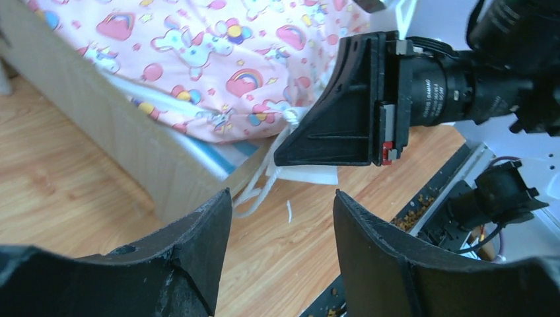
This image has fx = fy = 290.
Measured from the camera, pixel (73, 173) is 31.8 cm away.
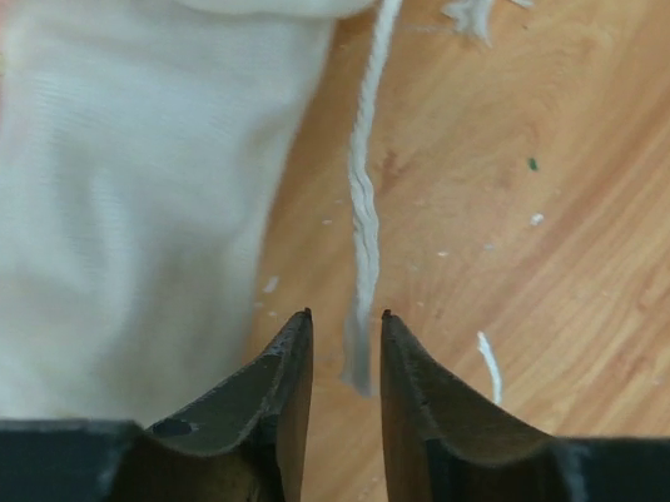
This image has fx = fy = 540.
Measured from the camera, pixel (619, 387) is 24.1 cm away.
